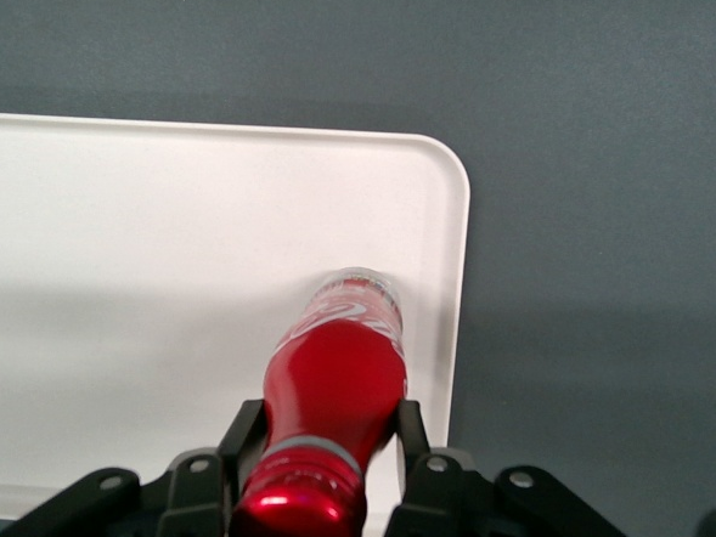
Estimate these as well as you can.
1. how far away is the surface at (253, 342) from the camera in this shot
30.5 cm
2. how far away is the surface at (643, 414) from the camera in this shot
30.9 cm
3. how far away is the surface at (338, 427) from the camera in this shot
12.2 cm
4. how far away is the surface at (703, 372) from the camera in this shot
30.4 cm
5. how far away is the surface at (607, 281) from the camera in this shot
29.6 cm
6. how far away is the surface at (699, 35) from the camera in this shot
27.3 cm
